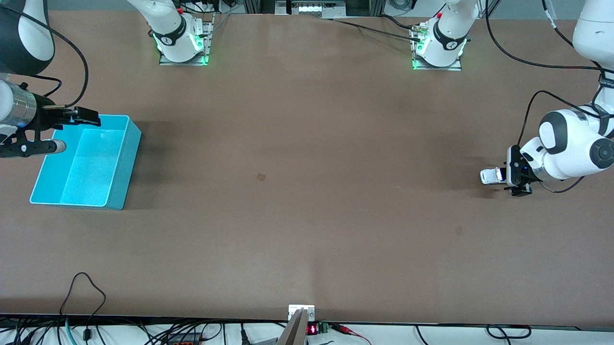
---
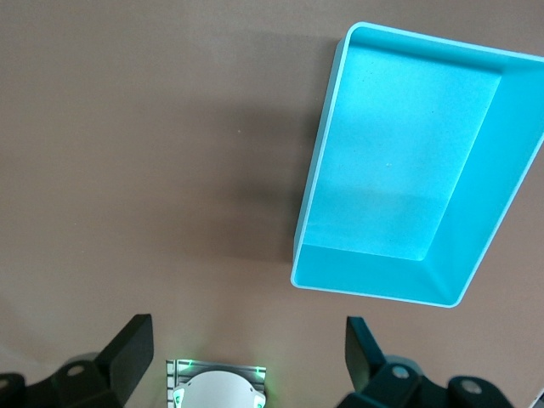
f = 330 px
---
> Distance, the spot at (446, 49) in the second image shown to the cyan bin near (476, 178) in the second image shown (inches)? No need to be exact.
7 inches
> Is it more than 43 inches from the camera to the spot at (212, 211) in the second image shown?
nope
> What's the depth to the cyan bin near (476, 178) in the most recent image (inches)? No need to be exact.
18 inches
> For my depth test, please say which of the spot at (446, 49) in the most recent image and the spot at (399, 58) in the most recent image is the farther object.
the spot at (399, 58) in the most recent image
